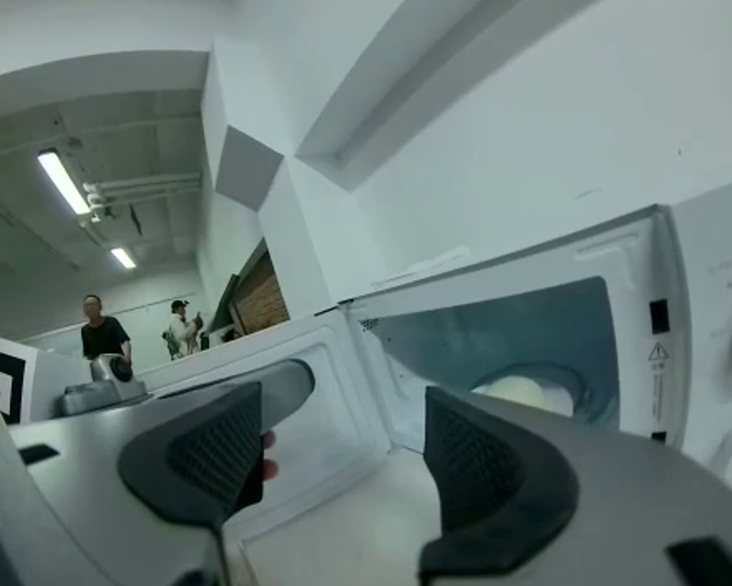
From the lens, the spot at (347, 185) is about 78.8 cm away.
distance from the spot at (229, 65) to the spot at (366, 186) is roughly 69.9 cm
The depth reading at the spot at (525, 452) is 4.8 cm.
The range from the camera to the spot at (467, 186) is 50.8 cm.
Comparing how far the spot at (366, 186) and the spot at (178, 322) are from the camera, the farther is the spot at (178, 322).
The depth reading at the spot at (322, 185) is 74.1 cm.
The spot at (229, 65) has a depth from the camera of 61.9 cm.
